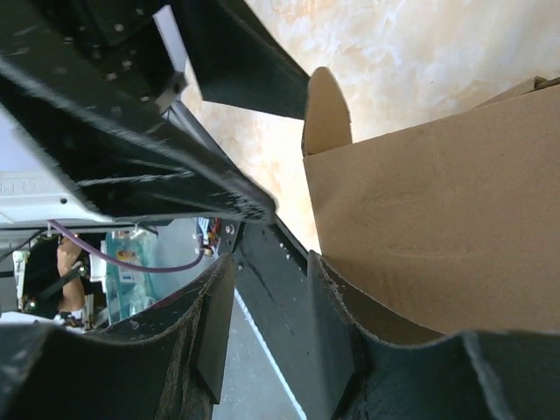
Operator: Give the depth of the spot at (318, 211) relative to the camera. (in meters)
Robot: 0.141
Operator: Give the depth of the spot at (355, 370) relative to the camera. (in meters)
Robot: 0.064
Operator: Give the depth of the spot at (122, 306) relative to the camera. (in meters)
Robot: 0.866
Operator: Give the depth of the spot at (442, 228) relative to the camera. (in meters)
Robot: 0.120
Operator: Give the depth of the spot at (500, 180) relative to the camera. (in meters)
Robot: 0.114
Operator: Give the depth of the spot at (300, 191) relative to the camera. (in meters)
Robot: 0.344
